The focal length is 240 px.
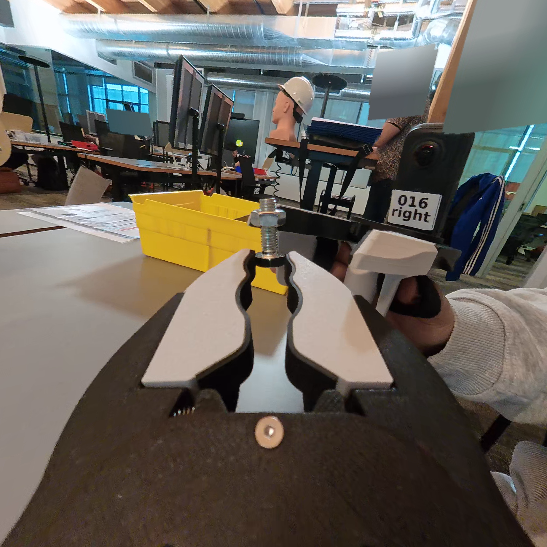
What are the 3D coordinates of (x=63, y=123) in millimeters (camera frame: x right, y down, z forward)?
(-3656, -2608, 4111)

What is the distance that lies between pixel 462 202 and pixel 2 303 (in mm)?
2450

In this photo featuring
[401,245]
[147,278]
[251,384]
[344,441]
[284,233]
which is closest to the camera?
[344,441]

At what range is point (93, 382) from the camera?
6.4cm

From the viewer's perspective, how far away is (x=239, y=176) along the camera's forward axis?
3.551 meters

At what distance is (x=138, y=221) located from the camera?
39.4 cm

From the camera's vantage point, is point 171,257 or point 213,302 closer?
point 213,302

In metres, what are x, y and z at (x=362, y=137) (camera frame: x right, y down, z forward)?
(0.552, -0.842, 1.460)

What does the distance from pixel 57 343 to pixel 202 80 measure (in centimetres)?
125.9

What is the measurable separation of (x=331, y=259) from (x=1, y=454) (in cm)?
24.7

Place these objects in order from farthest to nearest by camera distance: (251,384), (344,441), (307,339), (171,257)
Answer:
(171,257) → (251,384) → (307,339) → (344,441)

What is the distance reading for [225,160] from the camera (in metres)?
3.998

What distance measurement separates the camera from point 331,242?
0.191m

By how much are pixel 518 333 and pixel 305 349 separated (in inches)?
9.13

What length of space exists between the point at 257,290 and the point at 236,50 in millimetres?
6112

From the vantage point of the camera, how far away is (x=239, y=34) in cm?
397.1

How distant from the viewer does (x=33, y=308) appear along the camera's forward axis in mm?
259

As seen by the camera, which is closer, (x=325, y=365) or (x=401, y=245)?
(x=325, y=365)

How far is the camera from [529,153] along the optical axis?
13.340 feet

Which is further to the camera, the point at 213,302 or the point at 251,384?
the point at 251,384

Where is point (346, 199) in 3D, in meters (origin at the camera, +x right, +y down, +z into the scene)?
(0.834, -0.850, 2.711)

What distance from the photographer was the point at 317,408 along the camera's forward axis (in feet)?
0.190

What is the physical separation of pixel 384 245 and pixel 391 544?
0.091m
